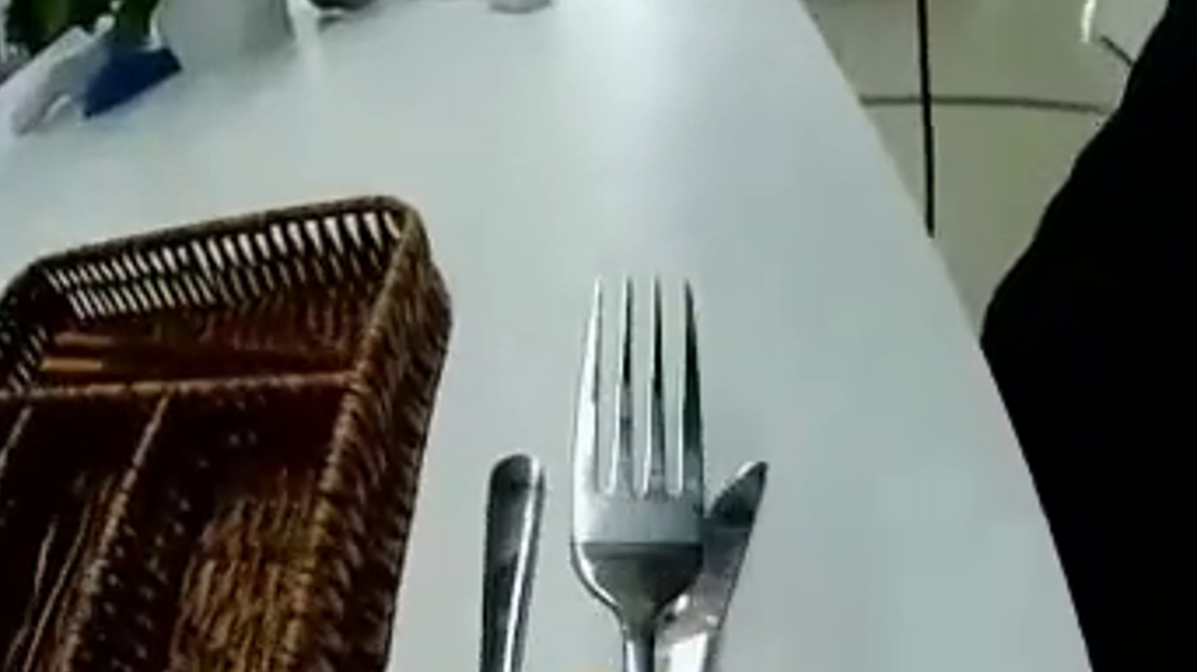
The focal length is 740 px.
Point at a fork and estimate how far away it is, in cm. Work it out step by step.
Location: (635, 498)
Endpoints: (575, 554), (701, 554)
Span in pixels = 701 - 575 = 126 px
Actual span ≈ 2.3 cm
Depth = focal length · actual span / span in pixels = 740 · 2.3 / 126 = 13.5 cm
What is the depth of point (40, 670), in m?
0.200
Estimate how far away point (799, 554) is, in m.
0.221
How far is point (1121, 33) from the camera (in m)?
1.908
